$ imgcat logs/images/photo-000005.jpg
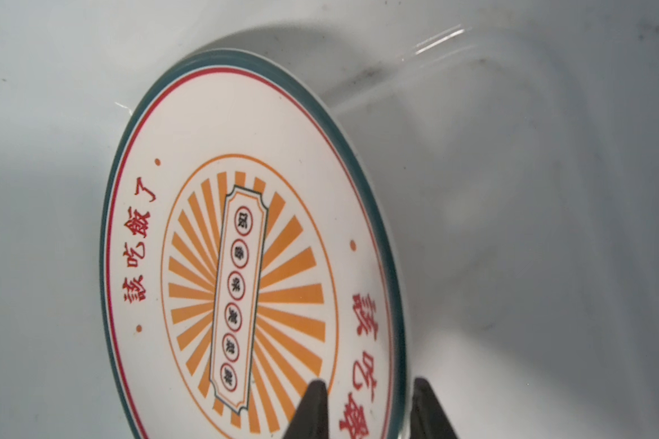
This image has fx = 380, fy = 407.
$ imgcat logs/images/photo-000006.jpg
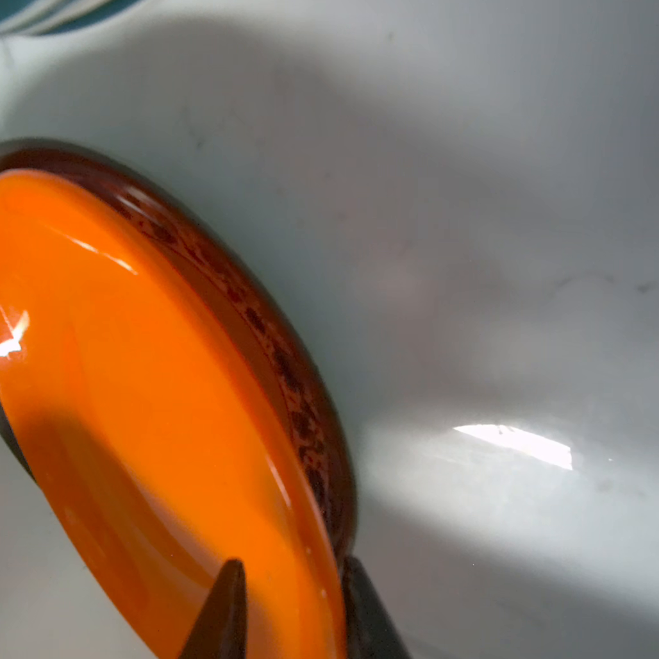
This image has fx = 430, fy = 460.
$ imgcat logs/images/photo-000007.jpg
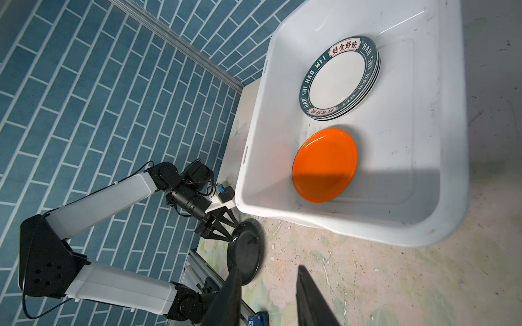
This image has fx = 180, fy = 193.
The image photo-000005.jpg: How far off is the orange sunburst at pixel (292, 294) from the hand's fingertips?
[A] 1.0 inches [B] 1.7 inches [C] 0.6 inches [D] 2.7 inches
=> [B]
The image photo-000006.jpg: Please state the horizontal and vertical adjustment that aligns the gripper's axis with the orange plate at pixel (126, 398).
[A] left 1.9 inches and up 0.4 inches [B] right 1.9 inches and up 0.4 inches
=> [A]
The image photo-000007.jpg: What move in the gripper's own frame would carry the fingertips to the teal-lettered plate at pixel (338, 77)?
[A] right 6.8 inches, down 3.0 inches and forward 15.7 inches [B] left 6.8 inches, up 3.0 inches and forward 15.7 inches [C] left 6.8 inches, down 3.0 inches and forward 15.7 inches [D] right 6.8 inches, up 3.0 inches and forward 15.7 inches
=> [D]
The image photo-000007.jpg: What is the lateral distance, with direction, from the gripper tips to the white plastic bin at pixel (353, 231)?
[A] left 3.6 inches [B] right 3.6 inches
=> [B]
